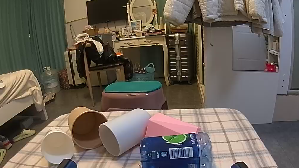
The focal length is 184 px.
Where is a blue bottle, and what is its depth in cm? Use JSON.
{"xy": [175, 154], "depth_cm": 26.3}
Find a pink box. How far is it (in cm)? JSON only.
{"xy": [169, 127], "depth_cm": 34.1}
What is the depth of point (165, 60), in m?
2.363
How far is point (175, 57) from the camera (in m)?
2.342
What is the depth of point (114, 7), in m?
2.520
